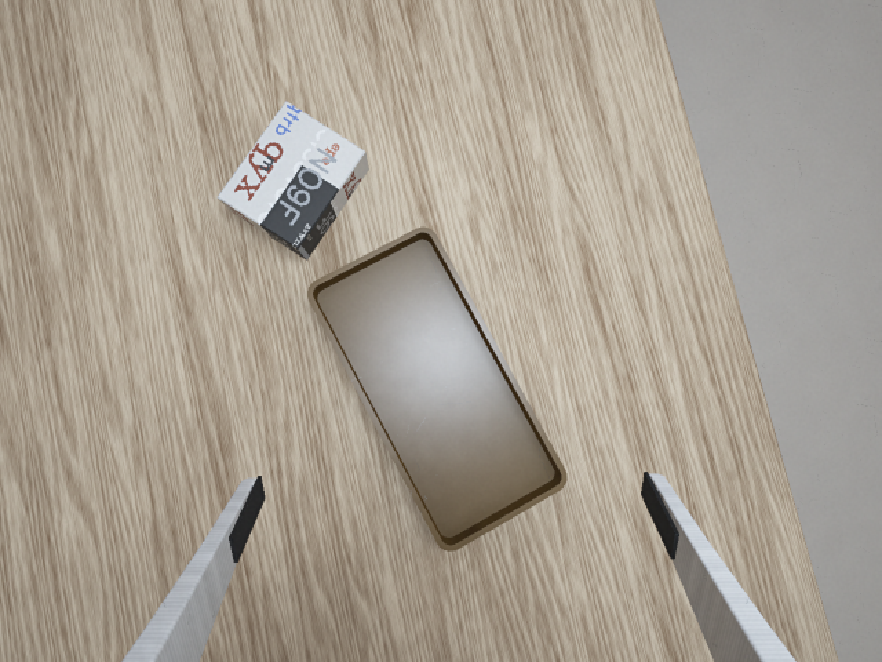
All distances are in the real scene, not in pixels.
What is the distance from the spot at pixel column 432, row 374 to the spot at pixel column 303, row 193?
0.126 meters
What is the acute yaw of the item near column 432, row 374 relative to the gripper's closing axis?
62°
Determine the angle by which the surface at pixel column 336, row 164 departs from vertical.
90°
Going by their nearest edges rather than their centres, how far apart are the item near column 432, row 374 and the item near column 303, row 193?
0.018 meters
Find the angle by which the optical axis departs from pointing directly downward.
6°
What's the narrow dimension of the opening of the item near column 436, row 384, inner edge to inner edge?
0.076 meters
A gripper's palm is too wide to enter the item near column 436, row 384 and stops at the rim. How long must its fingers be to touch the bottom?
0.016 meters
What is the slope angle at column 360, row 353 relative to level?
0°
